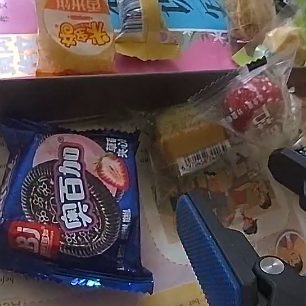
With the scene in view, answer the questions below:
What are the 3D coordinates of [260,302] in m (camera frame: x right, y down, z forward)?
(0.028, 0.037, 0.079)

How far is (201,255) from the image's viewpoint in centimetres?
10.4

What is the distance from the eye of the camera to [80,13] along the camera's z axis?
0.151 meters

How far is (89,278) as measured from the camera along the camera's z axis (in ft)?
0.407

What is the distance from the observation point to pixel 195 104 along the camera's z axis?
0.170 meters

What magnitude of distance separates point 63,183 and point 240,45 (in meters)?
0.155

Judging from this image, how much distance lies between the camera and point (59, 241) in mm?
122

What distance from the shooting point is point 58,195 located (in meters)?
0.130

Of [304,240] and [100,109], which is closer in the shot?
[100,109]

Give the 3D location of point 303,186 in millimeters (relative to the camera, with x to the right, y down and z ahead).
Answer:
(66, 16, 142)

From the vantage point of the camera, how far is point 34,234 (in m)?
0.119

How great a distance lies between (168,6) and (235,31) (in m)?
0.051

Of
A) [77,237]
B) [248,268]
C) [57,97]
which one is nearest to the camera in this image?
[248,268]

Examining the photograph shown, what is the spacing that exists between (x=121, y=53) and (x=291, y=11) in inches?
4.71

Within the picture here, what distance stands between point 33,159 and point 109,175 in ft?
0.103

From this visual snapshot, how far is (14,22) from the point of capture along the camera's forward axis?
7.06 inches

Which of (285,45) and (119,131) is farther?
(285,45)
